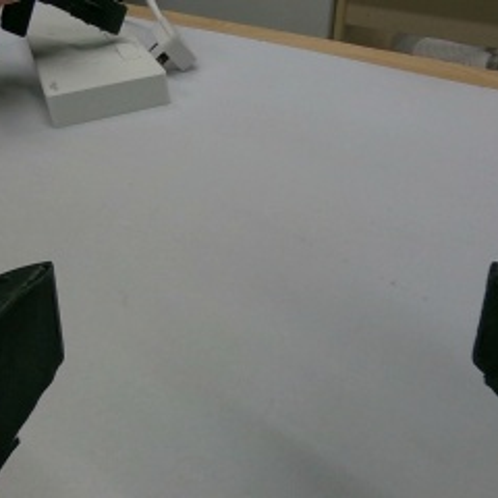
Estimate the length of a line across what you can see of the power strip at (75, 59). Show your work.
True span ~ 8.1 cm
Edges: (38, 68), (141, 46)
Span in pixels = sqrt((141 - 38)**2 + (68 - 46)**2) = 105 px
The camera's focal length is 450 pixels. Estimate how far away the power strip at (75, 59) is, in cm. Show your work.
Distance = focal length * true span / span in pixels = 450 * 8.1 / 105 = 34.7 cm
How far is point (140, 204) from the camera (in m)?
0.248
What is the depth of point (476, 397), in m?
0.159
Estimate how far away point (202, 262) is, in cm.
21.4
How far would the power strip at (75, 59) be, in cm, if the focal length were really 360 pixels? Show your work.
Distance = focal length * true span / span in pixels = 360 * 8.1 / 105 = 27.8 cm
